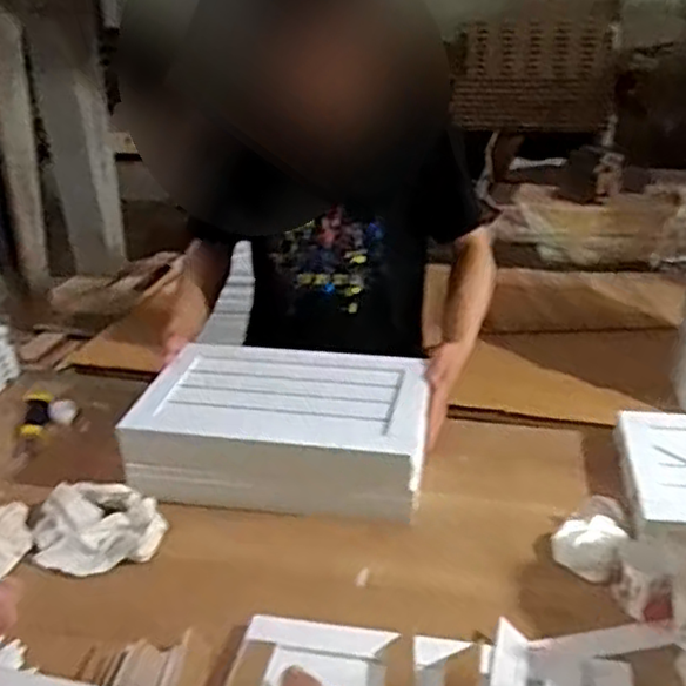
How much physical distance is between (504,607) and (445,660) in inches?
7.33

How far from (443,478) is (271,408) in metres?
0.307

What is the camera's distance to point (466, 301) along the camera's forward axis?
4.586 feet

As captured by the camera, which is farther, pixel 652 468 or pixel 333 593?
pixel 652 468

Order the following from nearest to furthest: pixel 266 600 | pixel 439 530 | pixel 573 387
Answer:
pixel 266 600, pixel 439 530, pixel 573 387

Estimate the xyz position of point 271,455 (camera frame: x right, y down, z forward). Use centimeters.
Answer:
(-10.0, 15.8, 113.6)

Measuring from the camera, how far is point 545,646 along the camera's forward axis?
921mm

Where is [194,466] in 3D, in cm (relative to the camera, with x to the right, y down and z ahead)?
(-21.2, 17.7, 115.0)

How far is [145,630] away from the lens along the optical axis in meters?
0.961

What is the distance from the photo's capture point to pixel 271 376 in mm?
1311

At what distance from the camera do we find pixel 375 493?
1.109m

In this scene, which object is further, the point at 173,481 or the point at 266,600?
the point at 173,481

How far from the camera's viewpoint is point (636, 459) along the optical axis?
46.90 inches

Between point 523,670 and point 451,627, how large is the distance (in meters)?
0.158

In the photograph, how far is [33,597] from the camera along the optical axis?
3.262 ft

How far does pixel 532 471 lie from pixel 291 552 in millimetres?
433

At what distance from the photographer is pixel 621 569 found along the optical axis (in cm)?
97.4

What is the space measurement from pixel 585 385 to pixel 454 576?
1.598 meters

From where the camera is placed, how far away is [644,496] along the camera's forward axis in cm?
114.3

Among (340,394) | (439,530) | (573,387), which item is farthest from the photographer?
(573,387)

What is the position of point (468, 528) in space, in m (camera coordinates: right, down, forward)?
(0.173, 0.257, 1.121)

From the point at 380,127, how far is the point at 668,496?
73.9cm
